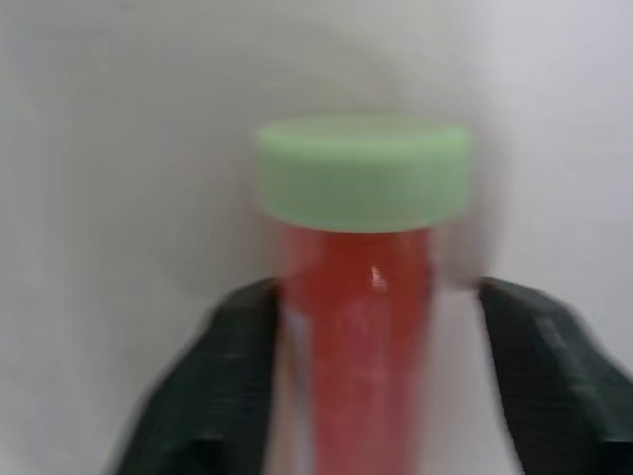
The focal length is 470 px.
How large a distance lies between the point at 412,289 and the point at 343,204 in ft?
0.080

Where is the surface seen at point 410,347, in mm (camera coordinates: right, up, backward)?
(19, -22, -92)

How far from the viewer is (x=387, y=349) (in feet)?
0.289

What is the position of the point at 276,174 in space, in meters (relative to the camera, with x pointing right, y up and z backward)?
(-0.007, 0.010, -0.078)

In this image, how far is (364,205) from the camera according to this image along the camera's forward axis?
0.073 metres

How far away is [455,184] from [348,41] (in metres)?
0.031

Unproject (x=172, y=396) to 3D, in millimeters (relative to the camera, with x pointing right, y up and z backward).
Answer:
(-20, -23, -66)

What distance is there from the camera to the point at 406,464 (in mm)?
104

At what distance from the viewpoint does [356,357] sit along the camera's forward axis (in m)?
0.087

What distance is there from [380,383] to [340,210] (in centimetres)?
3.8

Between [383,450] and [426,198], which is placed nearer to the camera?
[426,198]

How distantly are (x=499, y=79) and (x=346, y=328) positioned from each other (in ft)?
0.177

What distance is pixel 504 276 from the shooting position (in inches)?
3.87

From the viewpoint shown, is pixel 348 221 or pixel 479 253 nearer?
pixel 348 221

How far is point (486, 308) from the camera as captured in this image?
95 mm

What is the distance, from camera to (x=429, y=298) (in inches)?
3.69

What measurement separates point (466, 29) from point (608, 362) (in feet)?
0.198

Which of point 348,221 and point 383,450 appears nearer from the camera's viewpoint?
point 348,221

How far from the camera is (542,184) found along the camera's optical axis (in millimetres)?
92

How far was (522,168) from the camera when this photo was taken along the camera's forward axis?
91mm
